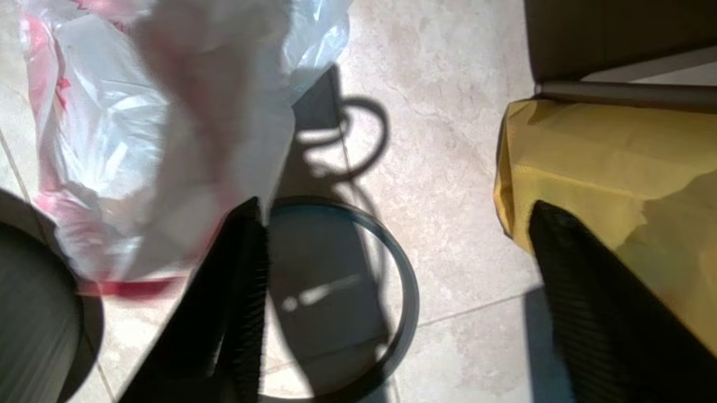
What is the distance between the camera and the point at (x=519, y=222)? I'd say 580 mm.
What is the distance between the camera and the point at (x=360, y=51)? I'd say 533 mm.
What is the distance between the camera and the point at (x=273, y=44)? I'd say 417 mm.
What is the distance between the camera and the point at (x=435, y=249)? I'd say 604 mm.
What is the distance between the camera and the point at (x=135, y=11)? I'd say 376 mm.
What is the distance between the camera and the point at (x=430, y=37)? I'd say 547 mm.
